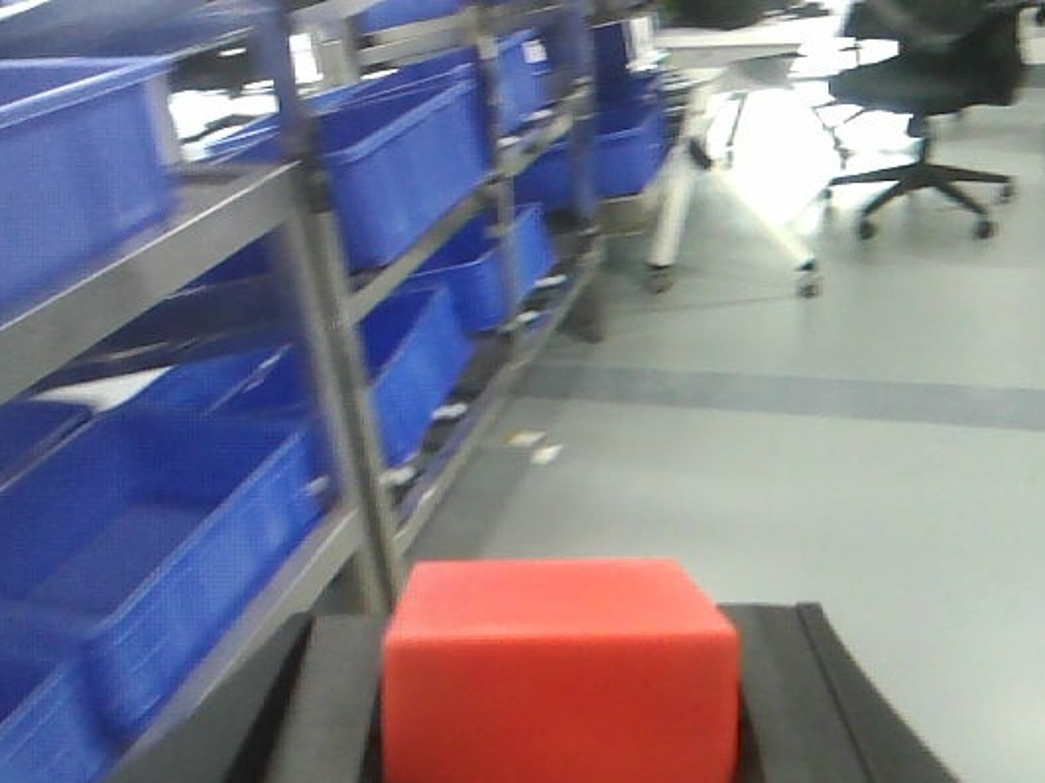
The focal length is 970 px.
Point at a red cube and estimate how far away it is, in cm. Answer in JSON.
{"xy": [563, 693], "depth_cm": 8.7}
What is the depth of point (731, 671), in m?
0.089
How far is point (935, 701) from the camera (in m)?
1.492
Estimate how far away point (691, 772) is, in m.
0.089
